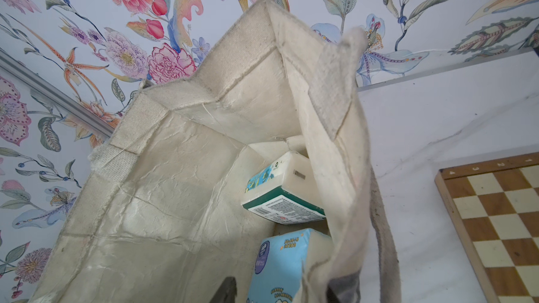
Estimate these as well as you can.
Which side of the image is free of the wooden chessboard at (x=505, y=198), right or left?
Left

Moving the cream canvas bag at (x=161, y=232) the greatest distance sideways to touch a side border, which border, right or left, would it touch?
Right

